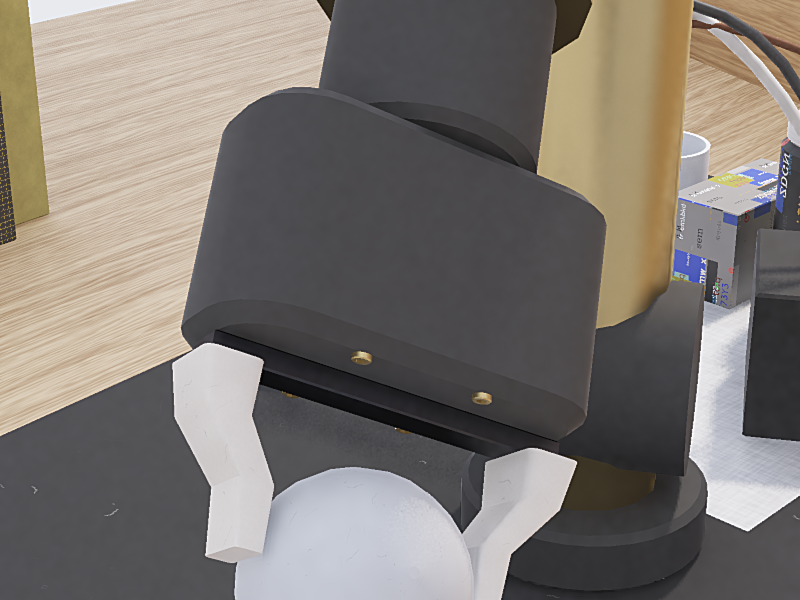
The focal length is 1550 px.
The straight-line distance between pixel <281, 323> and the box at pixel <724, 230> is 82.9 centimetres.
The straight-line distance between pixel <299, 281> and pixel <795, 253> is 69.7 centimetres.
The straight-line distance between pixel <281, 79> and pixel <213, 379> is 502.3 centimetres.
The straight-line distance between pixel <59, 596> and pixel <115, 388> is 24.4 centimetres.
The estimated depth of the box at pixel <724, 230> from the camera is 113.9 centimetres.
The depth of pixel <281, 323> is 35.6 centimetres.
